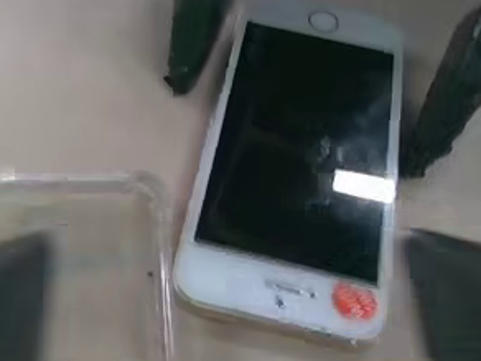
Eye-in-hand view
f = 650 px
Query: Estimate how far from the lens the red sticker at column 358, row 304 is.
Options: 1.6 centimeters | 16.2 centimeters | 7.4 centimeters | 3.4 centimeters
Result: 16.2 centimeters
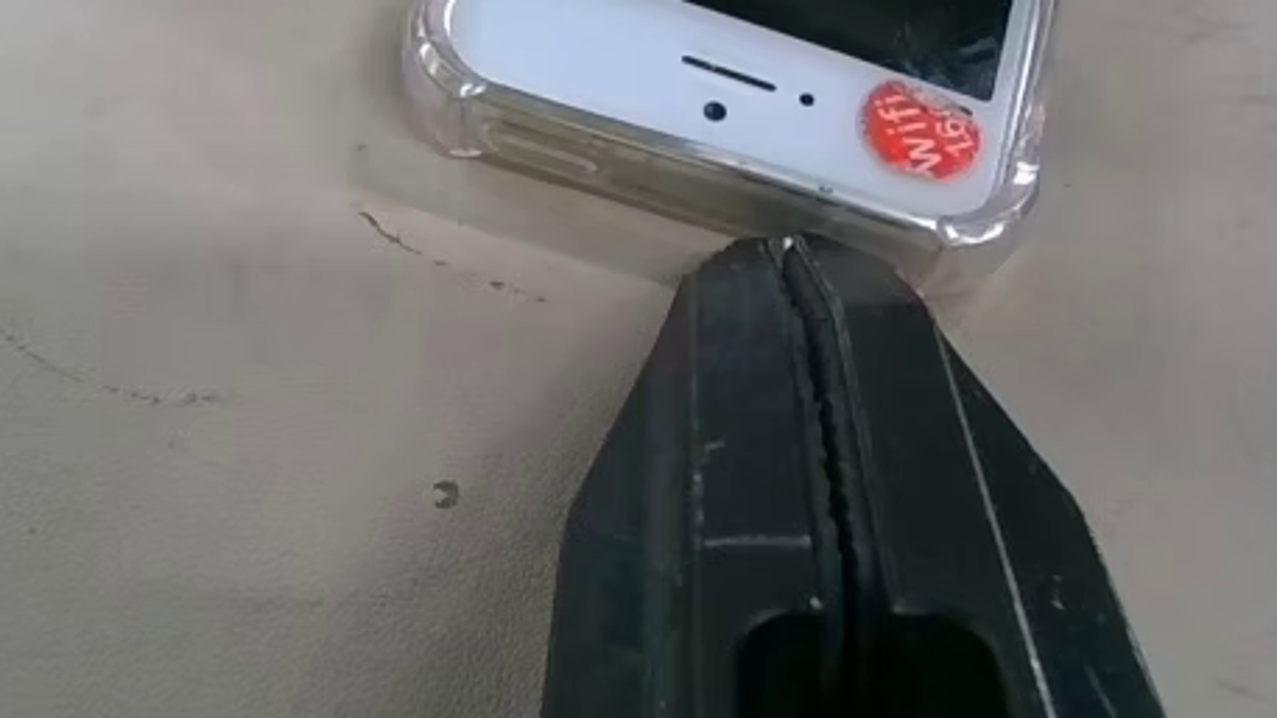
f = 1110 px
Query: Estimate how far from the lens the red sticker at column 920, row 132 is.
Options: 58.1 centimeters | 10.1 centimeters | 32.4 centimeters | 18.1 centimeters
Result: 10.1 centimeters
